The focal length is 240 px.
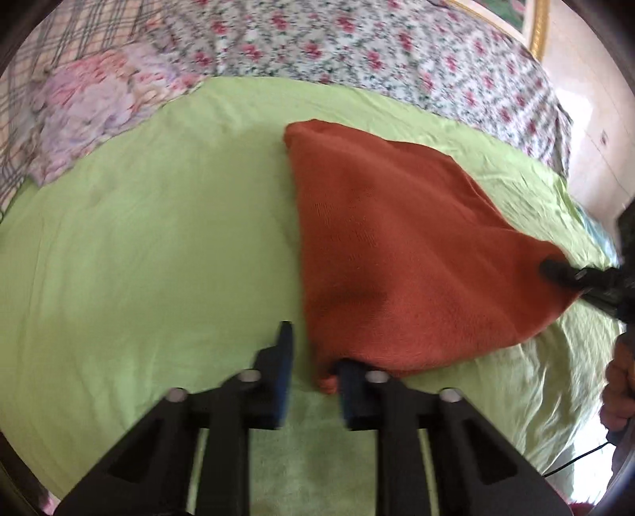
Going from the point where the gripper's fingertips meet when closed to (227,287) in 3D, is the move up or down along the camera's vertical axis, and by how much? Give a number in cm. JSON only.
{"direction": "up", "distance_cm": 2.2}

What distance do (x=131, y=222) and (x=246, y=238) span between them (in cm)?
11.4

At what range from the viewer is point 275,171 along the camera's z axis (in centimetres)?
25.6

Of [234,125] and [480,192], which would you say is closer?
[480,192]

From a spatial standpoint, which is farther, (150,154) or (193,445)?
(150,154)

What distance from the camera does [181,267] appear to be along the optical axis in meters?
0.155

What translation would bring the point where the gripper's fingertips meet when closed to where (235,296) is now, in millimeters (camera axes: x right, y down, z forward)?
(-48, -16, 18)

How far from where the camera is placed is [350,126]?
0.382m

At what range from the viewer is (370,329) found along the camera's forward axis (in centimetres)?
10.1

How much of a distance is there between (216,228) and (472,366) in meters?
0.221

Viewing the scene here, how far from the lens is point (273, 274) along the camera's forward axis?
0.543 feet

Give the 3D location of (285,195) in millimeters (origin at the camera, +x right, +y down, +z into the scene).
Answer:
(-26, -69, 228)

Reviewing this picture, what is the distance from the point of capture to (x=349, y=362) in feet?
0.308

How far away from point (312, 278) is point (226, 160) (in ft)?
0.701

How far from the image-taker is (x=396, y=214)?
0.151m

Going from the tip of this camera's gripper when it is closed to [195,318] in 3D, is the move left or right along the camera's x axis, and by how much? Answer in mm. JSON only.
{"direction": "left", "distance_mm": 71}

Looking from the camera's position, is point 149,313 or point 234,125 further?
point 234,125

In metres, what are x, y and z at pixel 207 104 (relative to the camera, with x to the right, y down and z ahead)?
(-0.205, -0.316, 0.366)

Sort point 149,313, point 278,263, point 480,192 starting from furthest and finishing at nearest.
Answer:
point 480,192
point 278,263
point 149,313

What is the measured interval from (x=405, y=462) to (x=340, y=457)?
71 millimetres

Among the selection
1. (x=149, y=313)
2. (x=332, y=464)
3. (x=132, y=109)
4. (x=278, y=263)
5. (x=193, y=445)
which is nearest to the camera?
(x=193, y=445)

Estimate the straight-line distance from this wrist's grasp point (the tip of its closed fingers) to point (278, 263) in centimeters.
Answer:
6.1

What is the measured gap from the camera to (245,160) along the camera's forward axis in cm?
26.6

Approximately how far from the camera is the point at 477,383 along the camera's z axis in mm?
128

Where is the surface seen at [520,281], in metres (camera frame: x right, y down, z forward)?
(0.182, 0.012, 0.157)

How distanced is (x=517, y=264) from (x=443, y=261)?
0.102 meters
